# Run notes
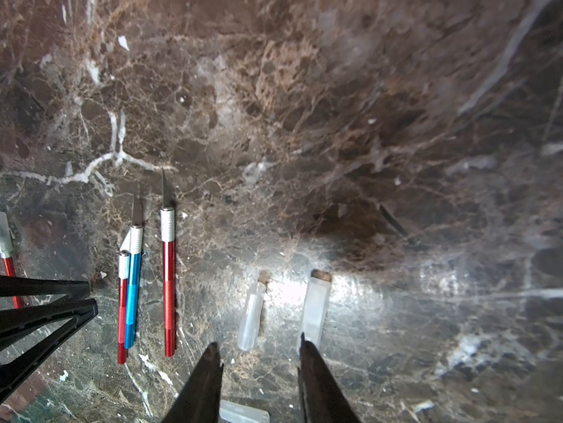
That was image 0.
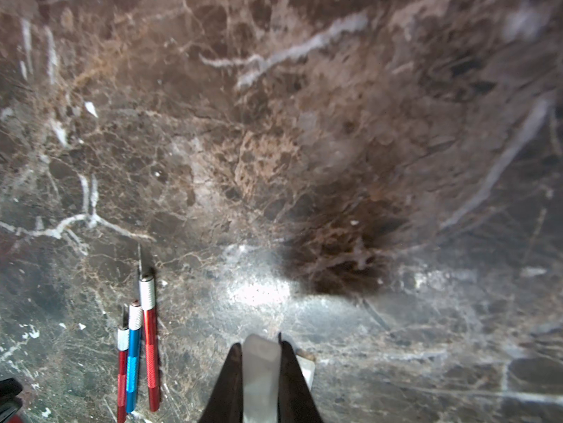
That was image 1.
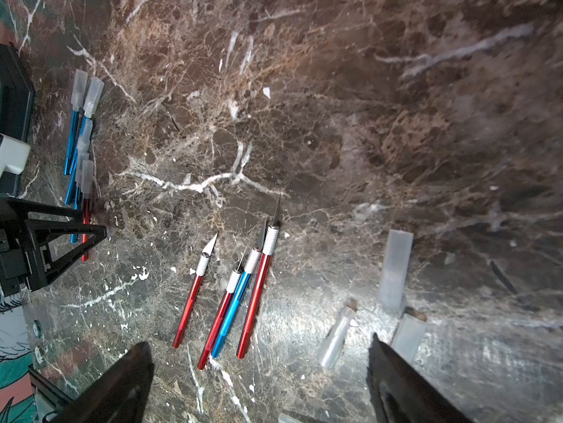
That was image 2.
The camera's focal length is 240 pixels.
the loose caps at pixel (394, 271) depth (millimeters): 137
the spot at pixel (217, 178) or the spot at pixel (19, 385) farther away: spot at pixel (19, 385)
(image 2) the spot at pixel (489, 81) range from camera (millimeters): 121
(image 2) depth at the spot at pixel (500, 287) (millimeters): 127
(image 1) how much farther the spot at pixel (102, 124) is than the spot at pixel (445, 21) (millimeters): 41
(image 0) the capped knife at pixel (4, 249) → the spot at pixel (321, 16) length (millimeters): 347
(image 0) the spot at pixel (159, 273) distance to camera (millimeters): 164
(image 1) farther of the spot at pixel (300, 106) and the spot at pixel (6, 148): spot at pixel (6, 148)
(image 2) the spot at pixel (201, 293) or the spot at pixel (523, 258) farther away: spot at pixel (201, 293)
